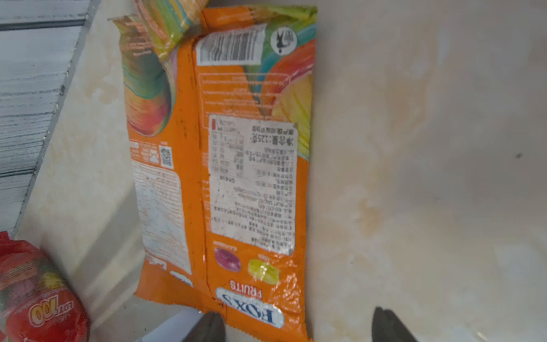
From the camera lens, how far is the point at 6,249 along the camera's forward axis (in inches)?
14.64

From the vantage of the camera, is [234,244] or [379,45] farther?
[234,244]

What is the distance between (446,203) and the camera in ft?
0.347

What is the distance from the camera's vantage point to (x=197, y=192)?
0.160m

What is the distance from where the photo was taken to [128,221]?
261 millimetres

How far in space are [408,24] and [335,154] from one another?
0.190ft

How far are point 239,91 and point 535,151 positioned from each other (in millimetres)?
114

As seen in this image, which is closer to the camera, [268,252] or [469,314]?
[469,314]

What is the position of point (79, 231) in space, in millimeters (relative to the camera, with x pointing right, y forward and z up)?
(-211, 329, -60)

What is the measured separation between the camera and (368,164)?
0.397 feet

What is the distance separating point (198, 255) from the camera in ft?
0.562

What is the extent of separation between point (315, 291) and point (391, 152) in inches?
3.31

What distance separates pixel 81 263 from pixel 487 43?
1.343ft

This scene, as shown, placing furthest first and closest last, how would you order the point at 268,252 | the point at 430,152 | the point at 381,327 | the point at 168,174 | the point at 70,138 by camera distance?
the point at 70,138
the point at 168,174
the point at 268,252
the point at 430,152
the point at 381,327

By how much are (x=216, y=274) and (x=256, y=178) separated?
66mm

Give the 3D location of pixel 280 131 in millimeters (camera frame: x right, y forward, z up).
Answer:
(4, 121, 16)

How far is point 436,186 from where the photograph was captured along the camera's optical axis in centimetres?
10.7

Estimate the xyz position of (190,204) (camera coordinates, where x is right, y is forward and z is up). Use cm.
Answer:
(-4.7, 16.6, -1.7)

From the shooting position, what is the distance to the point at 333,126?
0.415ft

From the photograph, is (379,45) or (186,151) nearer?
(379,45)

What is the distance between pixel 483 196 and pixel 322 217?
0.229ft

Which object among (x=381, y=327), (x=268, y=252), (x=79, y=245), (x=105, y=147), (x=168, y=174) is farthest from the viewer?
(x=79, y=245)

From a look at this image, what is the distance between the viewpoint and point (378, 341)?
0.279ft
